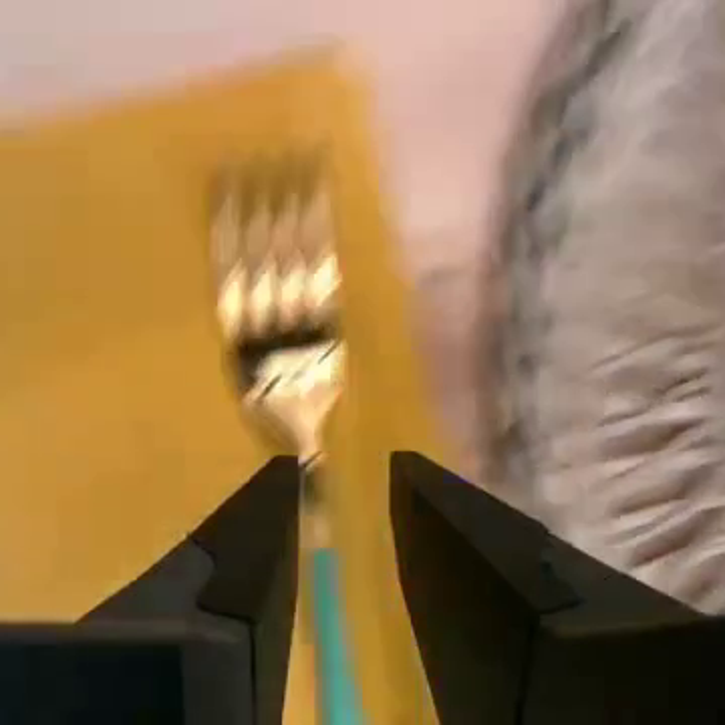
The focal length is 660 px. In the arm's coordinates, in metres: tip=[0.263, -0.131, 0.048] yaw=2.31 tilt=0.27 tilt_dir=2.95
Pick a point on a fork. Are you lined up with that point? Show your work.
Fork: pixel (270, 200)
Where the gripper would land: (285, 409)
Gap right in the image ≈ -0.002 m
Gap up in the image ≈ 0.049 m
Image right, in the arm's axes = (cos(yaw), sin(yaw)) = (cos(2.31), sin(2.31)) = (-0.674, 0.739)
Image up, in the arm's axes = (-sin(yaw), cos(yaw)) = (-0.739, -0.674)
Move = gap right × image right + gap up × image up = -0.002 × (-0.674, 0.739) + 0.049 × (-0.739, -0.674) = (-0.035, -0.035) m
Goal = tip + move = (0.263, -0.131) + (-0.035, -0.035) = (0.228, -0.166) m
Length of the move = √((-0.035)² + (-0.035)²) = 0.049 m
Lined up (within 0.02 m)? 0.049 ≥ 0.02, so no
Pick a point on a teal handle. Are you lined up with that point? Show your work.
Teal handle: pixel (337, 687)
Where the gripper would land: (285, 409)
Gap right in the image ≈ 0.012 m
Gap up in the image ≈ -0.074 m
Image right, in the arm's axes = (cos(yaw), sin(yaw)) = (cos(2.31), sin(2.31)) = (-0.674, 0.739)
Image up, in the arm's axes = (-sin(yaw), cos(yaw)) = (-0.739, -0.674)
Move = gap right × image right + gap up × image up = 0.012 × (-0.674, 0.739) + (-0.074) × (-0.739, -0.674) = (0.047, 0.059) m
Goal = tip + move = (0.263, -0.131) + (0.047, 0.059) = (0.310, -0.072) m
Length of the move = √(0.047² + 0.059²) = 0.075 m
Lined up (within 0.02 m)? 0.075 ≥ 0.02, so no
